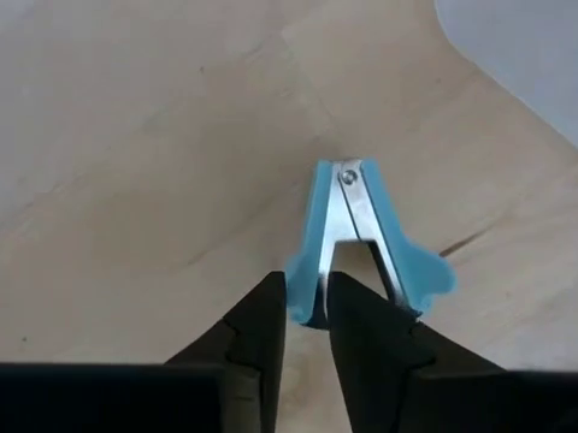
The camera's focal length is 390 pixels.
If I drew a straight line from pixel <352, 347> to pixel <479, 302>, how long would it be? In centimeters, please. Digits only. 11.0
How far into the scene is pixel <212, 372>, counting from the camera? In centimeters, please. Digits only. 3.6
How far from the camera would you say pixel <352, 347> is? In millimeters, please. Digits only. 82
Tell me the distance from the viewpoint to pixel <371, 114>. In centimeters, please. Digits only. 14.4
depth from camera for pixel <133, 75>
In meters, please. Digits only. 0.128
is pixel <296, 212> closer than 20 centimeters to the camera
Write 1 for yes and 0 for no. 1
